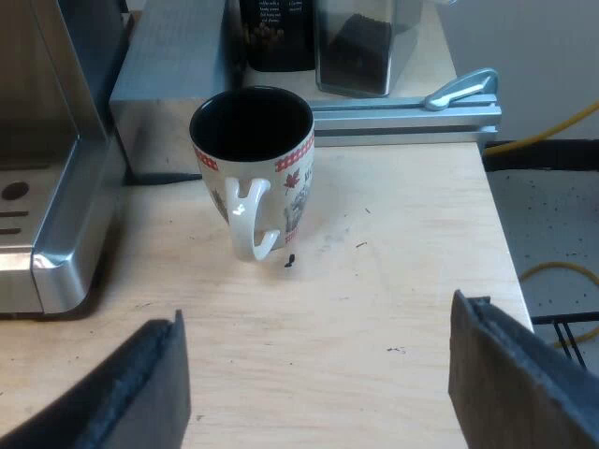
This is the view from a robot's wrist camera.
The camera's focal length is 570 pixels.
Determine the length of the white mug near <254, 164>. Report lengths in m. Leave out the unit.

0.120

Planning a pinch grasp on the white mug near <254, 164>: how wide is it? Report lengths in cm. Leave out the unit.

7.3

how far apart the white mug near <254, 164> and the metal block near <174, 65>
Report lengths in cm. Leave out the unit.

16.3

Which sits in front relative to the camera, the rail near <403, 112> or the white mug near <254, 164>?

white mug

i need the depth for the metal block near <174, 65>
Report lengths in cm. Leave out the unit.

45.8

